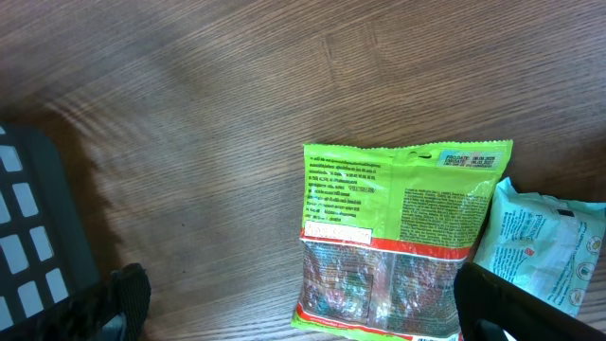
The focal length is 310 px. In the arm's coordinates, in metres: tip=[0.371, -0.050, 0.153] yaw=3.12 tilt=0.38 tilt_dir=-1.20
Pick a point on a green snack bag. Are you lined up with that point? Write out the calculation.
Green snack bag: at (396, 200)
Spot straight below the gripper: (331, 198)
Offset right in the image ≈ 0.046 m
Offset up in the image ≈ 0.001 m
Image right, in the arm's axes = (cos(yaw), sin(yaw)) = (cos(3.12), sin(3.12)) = (-1.000, 0.022)
Image up, in the arm's axes = (-sin(yaw), cos(yaw)) = (-0.022, -1.000)
Move = offset right · image right + offset up · image up = 0.046 · (-1.000, 0.022) + 0.001 · (-0.022, -1.000) = (-0.046, 0.000) m
Target = tip + move = (0.371, -0.050) + (-0.046, 0.000) = (0.325, -0.050) m
Distance to move = √((-0.046)² + 0.000²) = 0.046 m
Lined up (within 0.02 m)? 0.046 ≥ 0.02, so no
